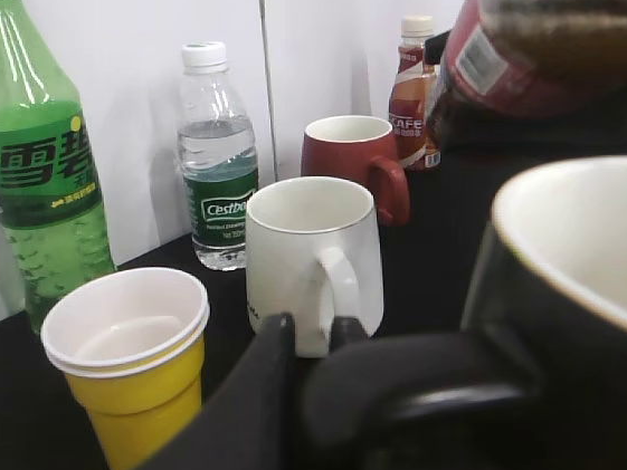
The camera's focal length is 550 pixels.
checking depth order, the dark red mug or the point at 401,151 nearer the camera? It looks like the dark red mug is nearer.
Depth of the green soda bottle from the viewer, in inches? 11.5 inches.
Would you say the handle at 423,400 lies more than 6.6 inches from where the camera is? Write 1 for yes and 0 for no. 0
